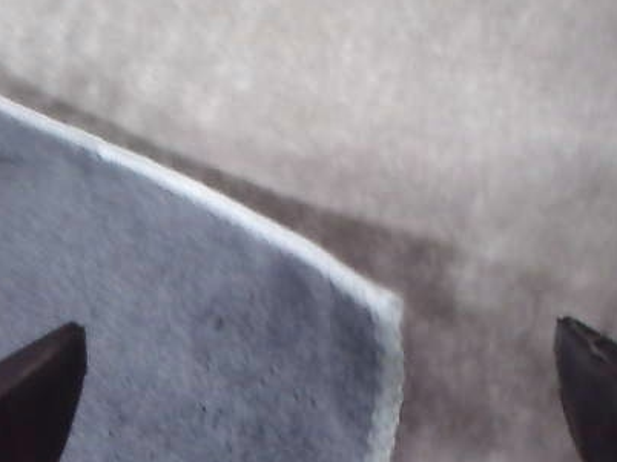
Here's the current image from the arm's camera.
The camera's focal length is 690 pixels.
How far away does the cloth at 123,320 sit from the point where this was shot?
20.8 cm.
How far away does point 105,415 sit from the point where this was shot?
20.1 cm.
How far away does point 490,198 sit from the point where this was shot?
16.2 cm.
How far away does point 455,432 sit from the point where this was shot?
15.2 cm.
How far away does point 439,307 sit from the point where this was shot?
16.1 cm.
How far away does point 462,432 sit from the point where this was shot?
15.1 cm.
